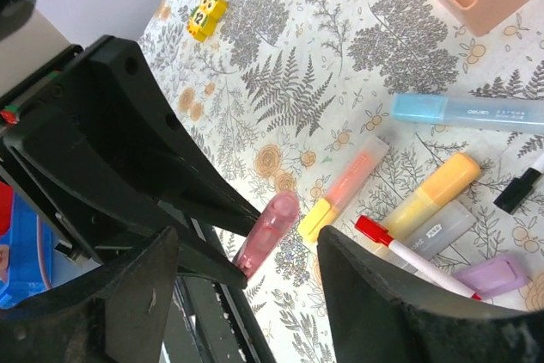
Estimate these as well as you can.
Seen from the wrist camera, if a straight sideways move brings the gripper against the orange highlighter near x=330, y=205, which side of the orange highlighter near x=330, y=205, left or right, stays untouched? Answer: Right.
To extend this photo's scene beyond the purple highlighter near x=495, y=277, continuing away from the gripper, should I add canvas on the left or right edge? Answer: Right.
After the wrist spins the camera half a turn around its viewing axis, where would the orange highlighter near x=330, y=205 be relative to the purple highlighter near x=495, y=277: right or left? Answer: Right.
Swiping the yellow highlighter near x=459, y=170 away from the gripper: right or left, from the camera's view? Answer: Right.
Reading the picture as a north-up map, is the yellow highlighter near x=459, y=170 further south than the purple highlighter near x=495, y=277? Answer: No.
If the robot shifts sideways to the camera's right, does it go toward or away from the yellow highlighter near x=459, y=170? Answer: Toward.
